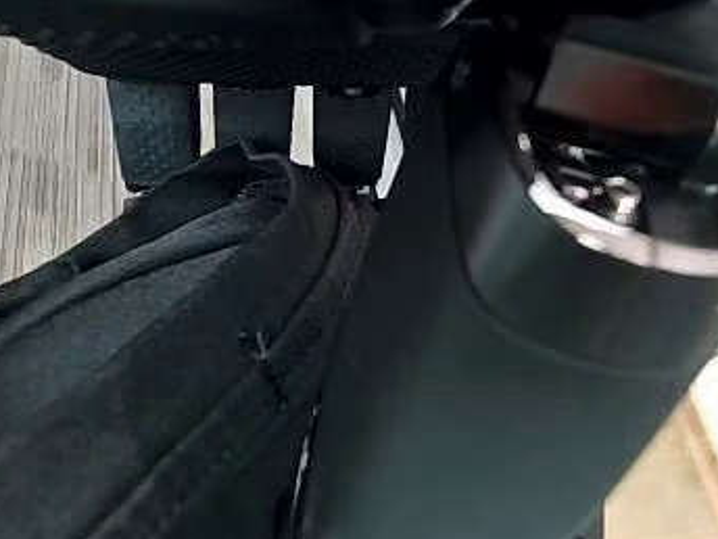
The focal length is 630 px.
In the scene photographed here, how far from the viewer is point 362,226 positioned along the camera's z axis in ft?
0.39

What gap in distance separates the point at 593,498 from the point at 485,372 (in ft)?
0.08

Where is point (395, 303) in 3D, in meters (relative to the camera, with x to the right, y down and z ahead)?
(0.004, 0.004, 0.072)

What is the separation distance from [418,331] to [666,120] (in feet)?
0.11

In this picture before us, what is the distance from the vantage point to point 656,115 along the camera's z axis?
63mm

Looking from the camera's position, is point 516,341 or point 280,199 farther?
point 280,199

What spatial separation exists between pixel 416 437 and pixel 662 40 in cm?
4.8

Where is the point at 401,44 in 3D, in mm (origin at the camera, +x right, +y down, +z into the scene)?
(5, -28, 78)

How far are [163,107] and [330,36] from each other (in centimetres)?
6.8

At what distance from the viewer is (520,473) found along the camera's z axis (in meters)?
0.08

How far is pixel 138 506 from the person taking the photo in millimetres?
84

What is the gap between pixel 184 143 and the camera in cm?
12.8

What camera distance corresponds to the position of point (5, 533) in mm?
76

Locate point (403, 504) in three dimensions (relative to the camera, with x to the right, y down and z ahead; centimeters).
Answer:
(0.5, 2.8, 8.0)

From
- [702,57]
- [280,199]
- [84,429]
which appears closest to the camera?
[702,57]

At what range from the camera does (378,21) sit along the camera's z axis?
0.198 ft

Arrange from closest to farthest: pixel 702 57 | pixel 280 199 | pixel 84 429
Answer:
pixel 702 57 → pixel 84 429 → pixel 280 199

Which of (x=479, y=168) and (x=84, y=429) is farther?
(x=84, y=429)

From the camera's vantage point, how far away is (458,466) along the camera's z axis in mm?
75

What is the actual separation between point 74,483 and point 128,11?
5.9 cm

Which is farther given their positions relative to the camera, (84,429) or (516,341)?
(84,429)

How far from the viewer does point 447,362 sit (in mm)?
67
